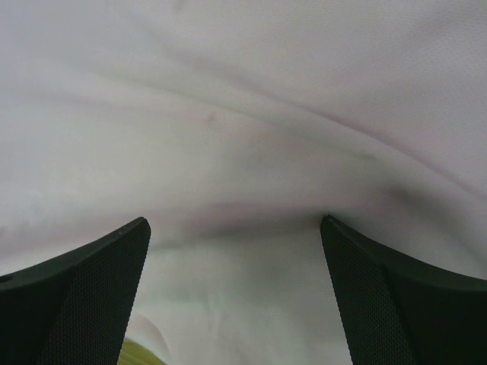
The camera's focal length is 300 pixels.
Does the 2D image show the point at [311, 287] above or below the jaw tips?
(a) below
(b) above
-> a
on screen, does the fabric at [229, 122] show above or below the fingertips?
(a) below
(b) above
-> b
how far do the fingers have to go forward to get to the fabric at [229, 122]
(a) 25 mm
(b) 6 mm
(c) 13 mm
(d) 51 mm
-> d
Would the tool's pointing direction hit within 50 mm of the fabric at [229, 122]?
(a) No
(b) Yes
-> b
